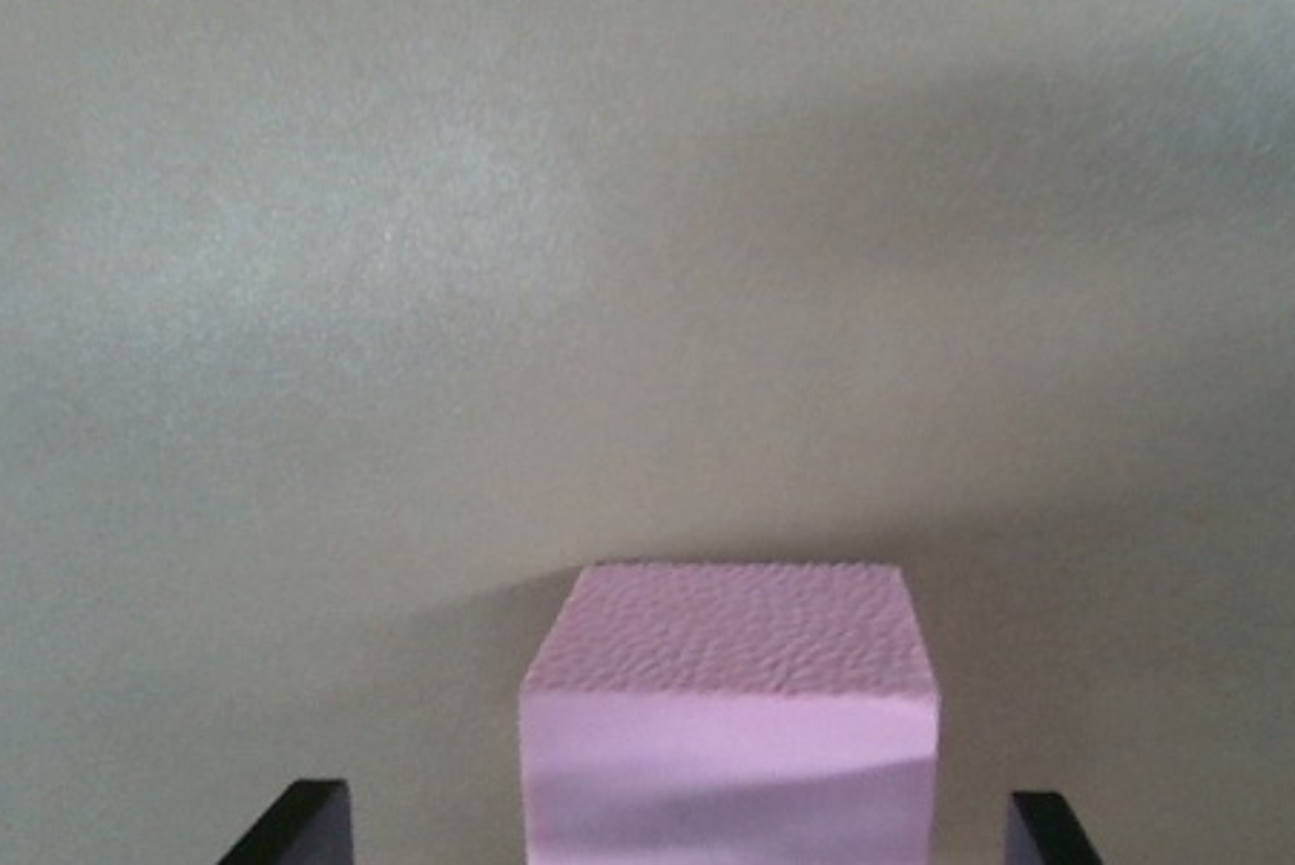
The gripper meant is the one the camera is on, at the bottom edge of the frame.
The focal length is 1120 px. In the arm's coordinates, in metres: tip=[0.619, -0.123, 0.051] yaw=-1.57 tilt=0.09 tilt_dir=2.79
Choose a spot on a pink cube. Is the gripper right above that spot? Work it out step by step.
Pink cube: pixel (730, 831)
Going straight down, the gripper lands at: (680, 850)
Offset right in the image ≈ 0.007 m
Offset up in the image ≈ 0.004 m
Image right, in the arm's axes = (cos(yaw), sin(yaw)) = (cos(-1.57), sin(-1.57)) = (0.001, -1.000)
Image up, in the arm's axes = (-sin(yaw), cos(yaw)) = (1.000, 0.001)
Move = offset right × image right + offset up × image up = 0.007 × (0.001, -1.000) + 0.004 × (1.000, 0.001) = (0.004, -0.007) m
Target = tip + move = (0.619, -0.123) + (0.004, -0.007) = (0.623, -0.130) m
Distance to move = √(0.004² + (-0.007)²) = 0.008 m
Lined up (within 0.02 m)? 0.008 < 0.02, so yes
